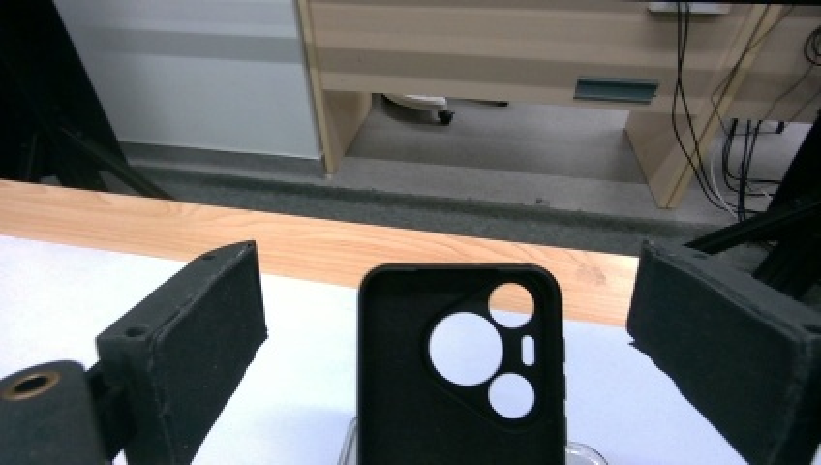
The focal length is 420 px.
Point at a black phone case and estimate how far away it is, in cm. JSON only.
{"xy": [432, 421], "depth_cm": 16.4}
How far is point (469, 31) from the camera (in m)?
1.160
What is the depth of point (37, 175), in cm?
128.0
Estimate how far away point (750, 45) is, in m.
1.027
